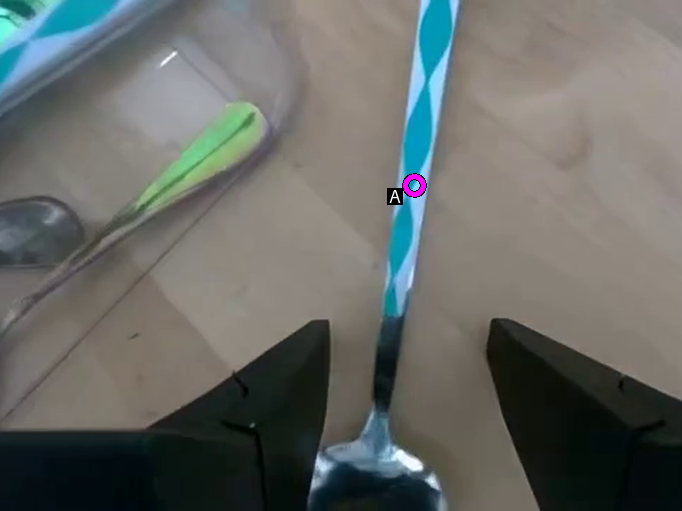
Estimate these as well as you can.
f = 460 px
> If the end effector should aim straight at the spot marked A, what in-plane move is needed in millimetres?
right: 2 / up: 32
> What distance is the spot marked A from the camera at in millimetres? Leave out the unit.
117
